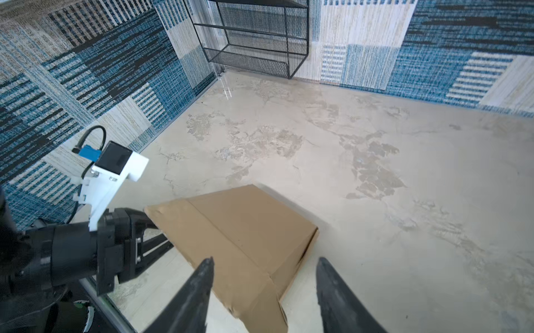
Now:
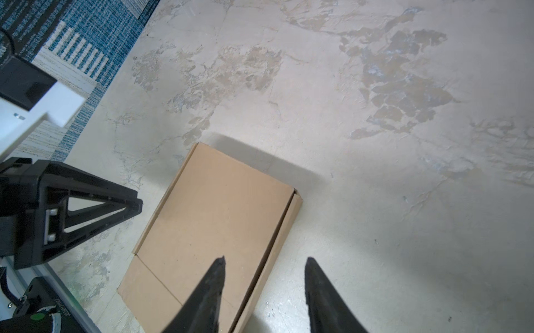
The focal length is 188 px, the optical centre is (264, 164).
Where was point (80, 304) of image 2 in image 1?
[114, 302]
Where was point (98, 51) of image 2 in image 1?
[160, 104]
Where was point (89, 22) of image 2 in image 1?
[163, 86]
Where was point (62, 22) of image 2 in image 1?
[147, 83]
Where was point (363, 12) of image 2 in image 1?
[353, 126]
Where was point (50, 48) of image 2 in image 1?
[133, 97]
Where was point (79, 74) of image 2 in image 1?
[142, 116]
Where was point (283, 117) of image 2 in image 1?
[302, 177]
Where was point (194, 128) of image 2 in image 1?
[236, 173]
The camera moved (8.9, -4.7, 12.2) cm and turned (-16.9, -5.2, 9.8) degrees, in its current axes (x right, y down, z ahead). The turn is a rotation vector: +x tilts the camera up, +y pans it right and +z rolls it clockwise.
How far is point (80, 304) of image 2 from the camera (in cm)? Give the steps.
Same point in image 1: (114, 302)
Lens distortion: small, but non-square pixels can throw off triangulation
Depth by eye ≈ 29.6 cm
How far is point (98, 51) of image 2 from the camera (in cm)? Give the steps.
Same point in image 1: (160, 104)
Lens distortion: small, but non-square pixels can throw off triangulation
Depth by eye ≈ 49.4 cm
